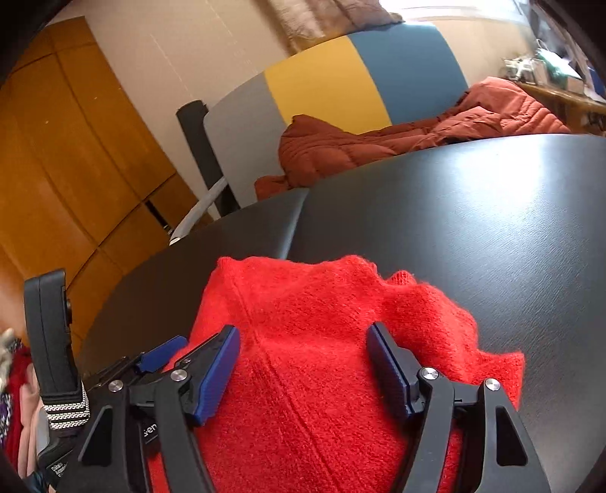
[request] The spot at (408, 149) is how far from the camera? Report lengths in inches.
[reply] It's about 16.1 in away.
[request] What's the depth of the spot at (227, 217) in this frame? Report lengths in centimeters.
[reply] Maybe 49.9 cm.
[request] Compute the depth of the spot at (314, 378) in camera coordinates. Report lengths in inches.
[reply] Maybe 4.1 in.
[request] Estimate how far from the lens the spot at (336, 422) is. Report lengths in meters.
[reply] Close to 0.082 m.
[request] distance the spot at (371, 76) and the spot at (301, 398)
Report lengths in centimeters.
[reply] Somewhere around 93.2 cm.
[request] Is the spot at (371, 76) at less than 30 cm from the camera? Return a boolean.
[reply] False
